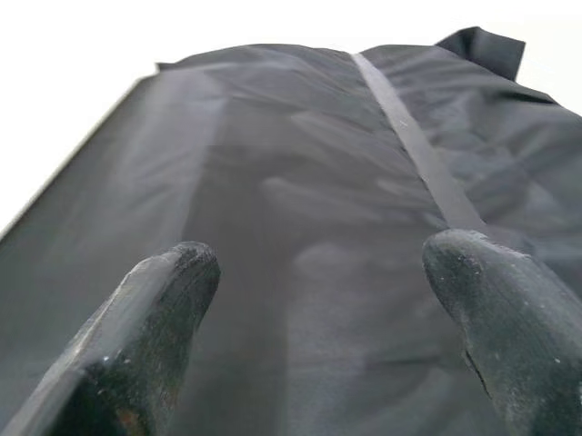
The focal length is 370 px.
### Compare the depth of pixel column 413, row 65 and pixel column 95, row 406; which is closer to the camera?
That would be pixel column 95, row 406.

### Tell me how far into the scene pixel column 147, row 295 sits, measured from the camera.
Around 68 mm.

### From the camera, how far is pixel column 509, row 344?
Close to 67 mm.

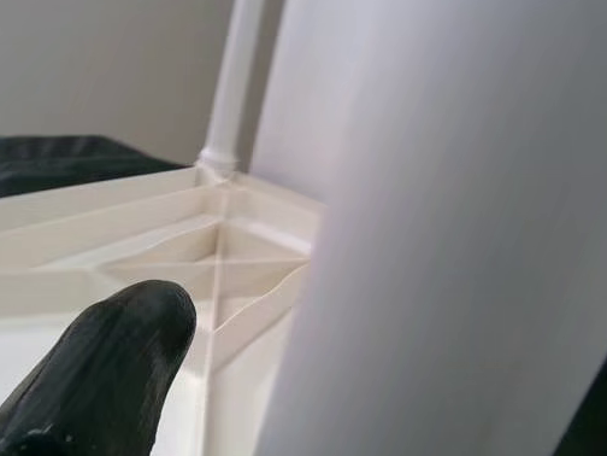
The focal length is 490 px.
### Compare the depth of pixel column 559, row 238 and pixel column 87, row 270; which is closer to the camera?
That would be pixel column 559, row 238.

### Tell me how far into the scene pixel column 130, row 313 sits, measured from the camera.
Around 78 mm.

### From the camera, how far is pixel column 451, row 241?
Close to 69 mm.

